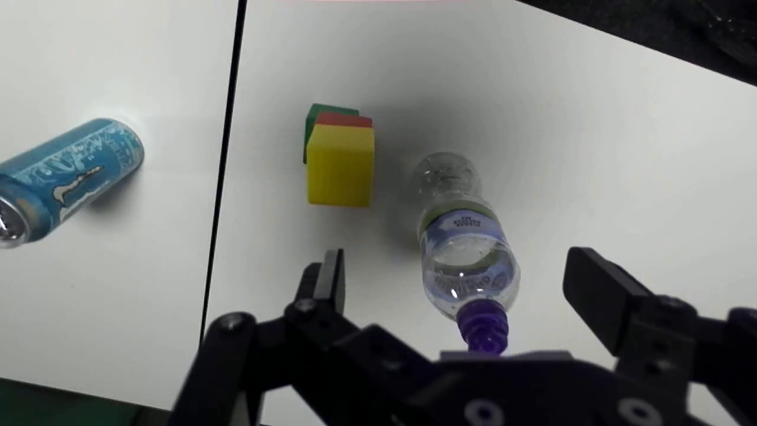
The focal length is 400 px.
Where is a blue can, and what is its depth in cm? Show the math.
Location: (76, 171)
Opposite edges: (46, 142), (78, 210)
Size in pixels = sqrt((78 - 46)**2 + (210 - 142)**2) = 75 px
Actual size ~ 6.8 cm
Depth = focal length * actual size / size in pixels = 400 * 6.8 / 75 = 36.3 cm
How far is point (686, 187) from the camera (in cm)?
46.8
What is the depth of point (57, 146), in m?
0.364
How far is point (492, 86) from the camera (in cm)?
41.6
